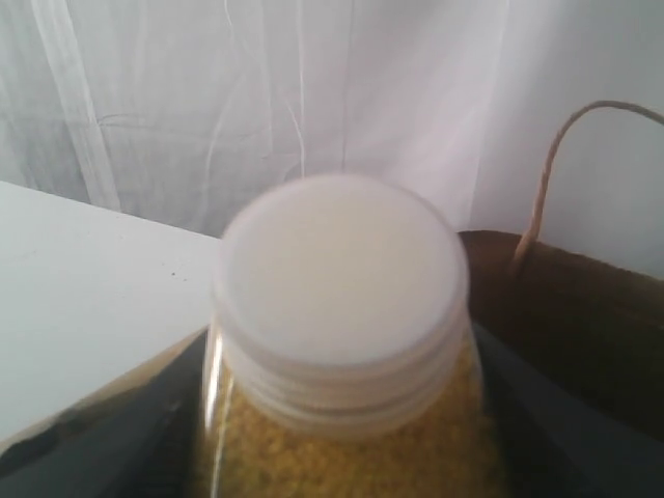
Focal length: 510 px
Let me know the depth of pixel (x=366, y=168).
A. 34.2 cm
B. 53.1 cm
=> B
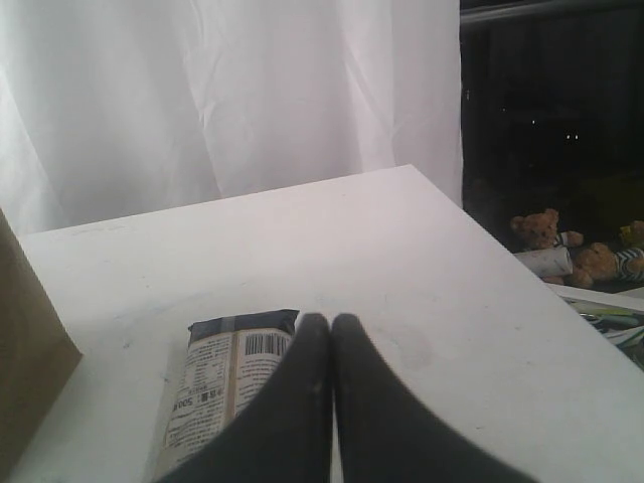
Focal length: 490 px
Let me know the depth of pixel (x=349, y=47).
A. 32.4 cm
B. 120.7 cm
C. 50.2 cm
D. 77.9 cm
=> D
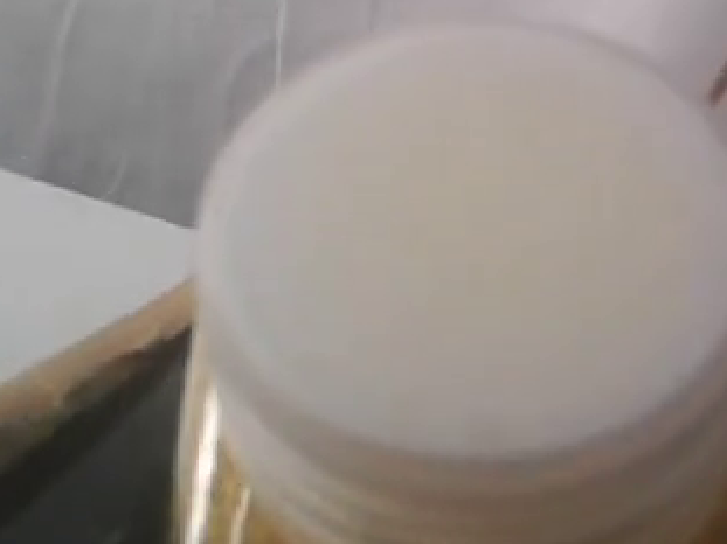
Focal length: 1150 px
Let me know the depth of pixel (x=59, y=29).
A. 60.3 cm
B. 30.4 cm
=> A
